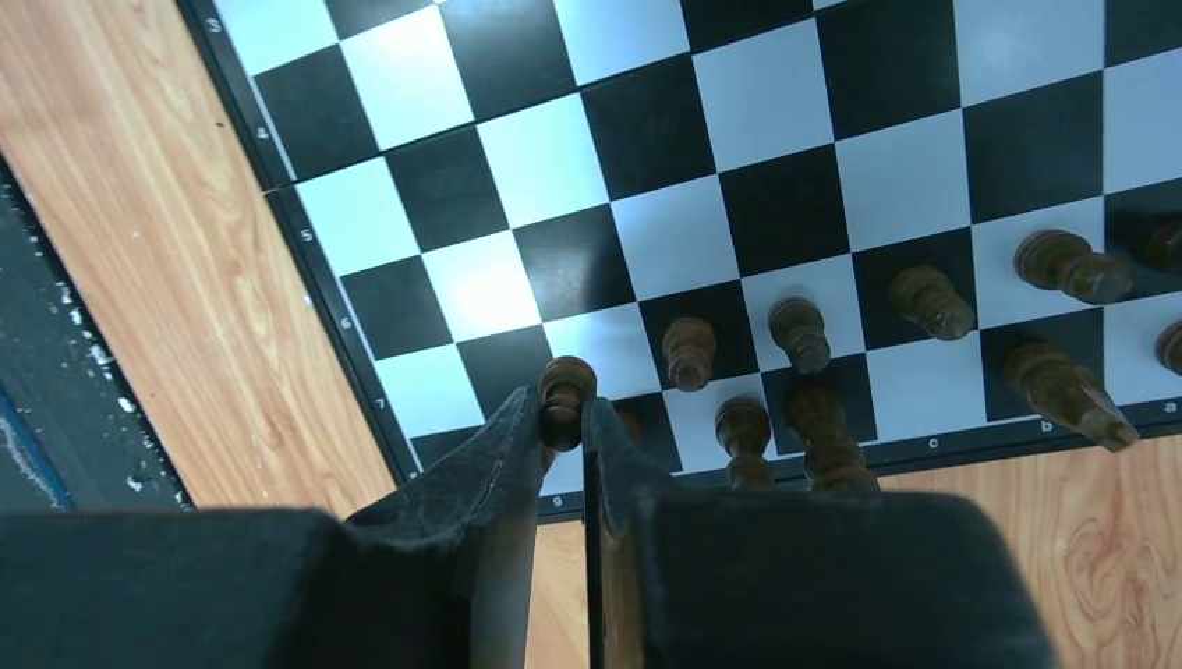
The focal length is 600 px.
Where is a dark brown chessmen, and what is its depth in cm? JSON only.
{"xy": [1057, 383], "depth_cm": 15.4}
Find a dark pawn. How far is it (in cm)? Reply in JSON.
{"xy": [793, 319], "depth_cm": 17.1}
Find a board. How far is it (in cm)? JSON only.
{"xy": [563, 173], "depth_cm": 17.4}
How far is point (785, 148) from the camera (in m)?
0.162
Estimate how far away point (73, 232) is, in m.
0.228
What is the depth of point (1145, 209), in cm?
15.5
